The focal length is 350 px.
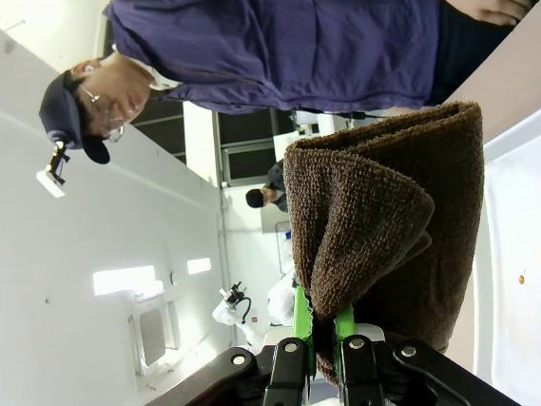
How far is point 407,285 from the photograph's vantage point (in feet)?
0.42

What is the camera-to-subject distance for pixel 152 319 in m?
3.02

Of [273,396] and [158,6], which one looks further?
[158,6]

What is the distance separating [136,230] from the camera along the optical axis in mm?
3031

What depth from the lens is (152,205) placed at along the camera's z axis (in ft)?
11.48

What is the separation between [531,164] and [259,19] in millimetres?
421

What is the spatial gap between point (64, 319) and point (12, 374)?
570 millimetres

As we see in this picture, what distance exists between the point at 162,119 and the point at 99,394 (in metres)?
5.53

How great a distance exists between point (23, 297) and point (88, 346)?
689 millimetres

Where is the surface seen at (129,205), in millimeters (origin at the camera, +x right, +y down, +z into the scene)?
(-1270, 25, 2966)

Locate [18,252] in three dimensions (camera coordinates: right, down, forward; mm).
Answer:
(-1366, 269, 1528)

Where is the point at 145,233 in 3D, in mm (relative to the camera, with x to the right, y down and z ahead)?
(-1208, 296, 3218)

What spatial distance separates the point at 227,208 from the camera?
21.101ft

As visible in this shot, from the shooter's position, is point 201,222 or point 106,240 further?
point 201,222

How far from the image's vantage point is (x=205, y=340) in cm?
437.7

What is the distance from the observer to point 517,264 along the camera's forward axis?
341 millimetres

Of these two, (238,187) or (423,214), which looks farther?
(238,187)

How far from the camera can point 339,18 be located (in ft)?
1.56

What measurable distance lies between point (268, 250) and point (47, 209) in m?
4.64

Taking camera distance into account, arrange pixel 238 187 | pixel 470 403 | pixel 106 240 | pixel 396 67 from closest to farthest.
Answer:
pixel 470 403 → pixel 396 67 → pixel 106 240 → pixel 238 187

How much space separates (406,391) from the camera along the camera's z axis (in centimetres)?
8.9

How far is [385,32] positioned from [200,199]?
4920 mm

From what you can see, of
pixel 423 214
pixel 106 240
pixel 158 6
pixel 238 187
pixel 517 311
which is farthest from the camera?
pixel 238 187
